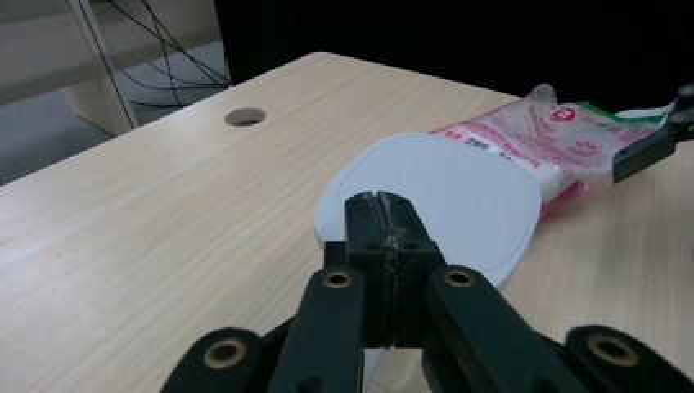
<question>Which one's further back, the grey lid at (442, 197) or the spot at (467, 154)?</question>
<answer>the spot at (467, 154)</answer>
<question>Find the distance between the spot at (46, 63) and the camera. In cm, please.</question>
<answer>around 118.4 cm</answer>
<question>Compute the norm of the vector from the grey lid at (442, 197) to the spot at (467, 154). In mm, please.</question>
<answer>around 35 mm</answer>
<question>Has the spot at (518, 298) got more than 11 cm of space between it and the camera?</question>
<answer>yes</answer>
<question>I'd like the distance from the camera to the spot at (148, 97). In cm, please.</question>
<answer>around 178.0 cm</answer>
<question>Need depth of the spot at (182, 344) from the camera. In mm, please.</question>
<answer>around 207 mm</answer>
